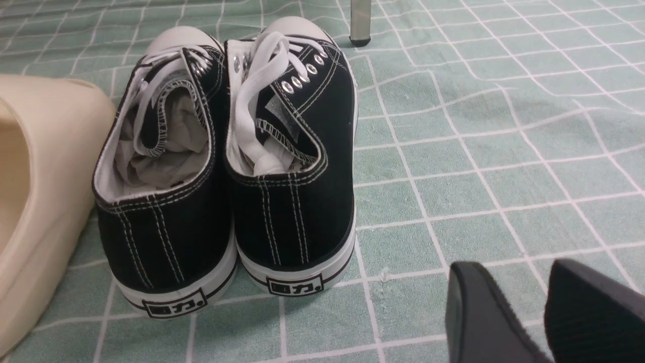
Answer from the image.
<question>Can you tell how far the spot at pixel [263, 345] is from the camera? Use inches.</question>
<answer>9.3 inches</answer>
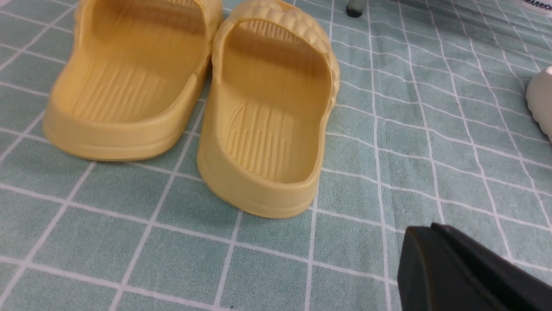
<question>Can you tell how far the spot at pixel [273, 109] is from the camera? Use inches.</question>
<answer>11.8 inches</answer>
